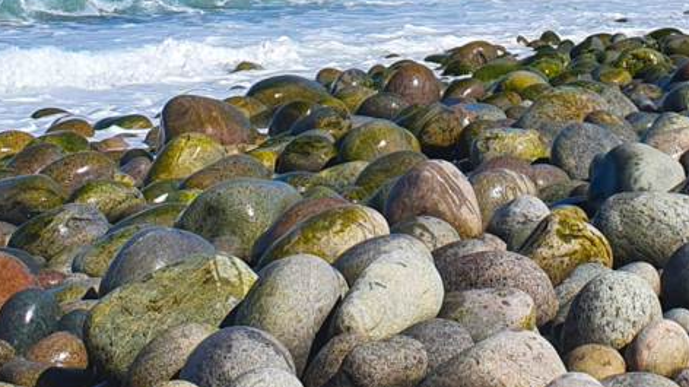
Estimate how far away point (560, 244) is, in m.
3.57
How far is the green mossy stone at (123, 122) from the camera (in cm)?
710.9
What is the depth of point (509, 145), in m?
5.18
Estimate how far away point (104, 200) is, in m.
4.98
